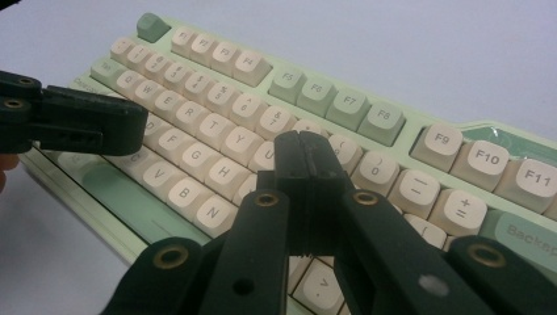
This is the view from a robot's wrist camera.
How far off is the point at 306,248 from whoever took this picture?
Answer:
About 7.1 cm from the camera.
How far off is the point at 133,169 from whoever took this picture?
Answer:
About 14.8 cm from the camera.
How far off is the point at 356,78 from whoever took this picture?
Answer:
About 21.1 cm from the camera.
